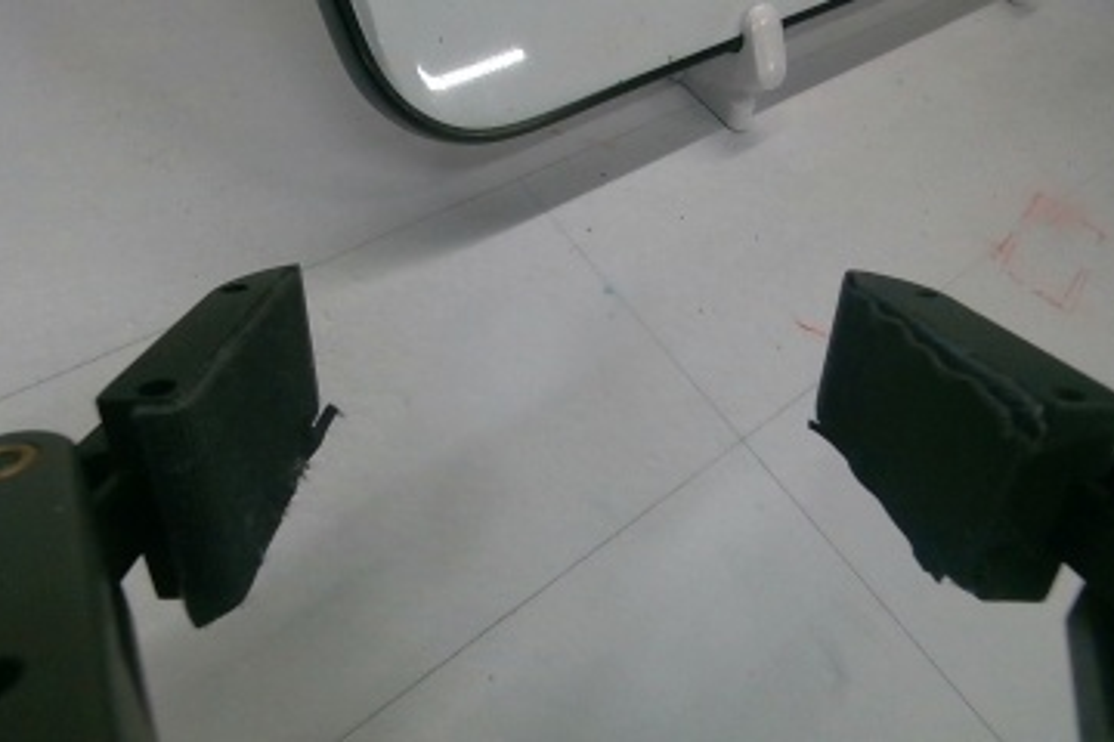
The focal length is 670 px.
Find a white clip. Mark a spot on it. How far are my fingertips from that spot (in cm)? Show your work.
Where the fingertips would meet: at (559, 342), depth ≈ 10.8 cm
White clip: at (728, 81), depth ≈ 20.3 cm
Ahead = object depth − fingertip depth = 20.3 − 10.8 = 9.5 cm
Right of the fingertips ≈ 5.6 cm
Down from the fingertips ≈ -8.4 cm
Distance = √(ahead² + right² + down²) = √(9.5² + 5.6² + (-8.4)²) = 13.9 cm
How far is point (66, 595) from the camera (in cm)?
5.1
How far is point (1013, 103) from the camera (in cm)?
24.9
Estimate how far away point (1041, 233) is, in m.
0.21
